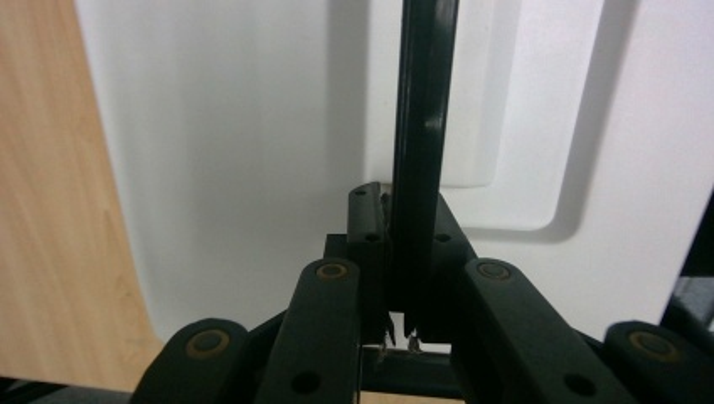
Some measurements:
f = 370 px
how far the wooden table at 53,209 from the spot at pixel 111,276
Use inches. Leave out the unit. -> 3.2
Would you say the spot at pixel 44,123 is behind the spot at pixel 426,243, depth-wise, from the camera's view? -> Yes
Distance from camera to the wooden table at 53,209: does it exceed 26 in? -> No
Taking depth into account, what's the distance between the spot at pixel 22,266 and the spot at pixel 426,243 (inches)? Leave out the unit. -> 17.9
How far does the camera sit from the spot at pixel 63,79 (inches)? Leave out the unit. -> 11.3
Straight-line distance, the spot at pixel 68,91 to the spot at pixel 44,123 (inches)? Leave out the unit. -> 1.6
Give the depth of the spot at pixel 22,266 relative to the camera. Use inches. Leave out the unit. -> 14.3
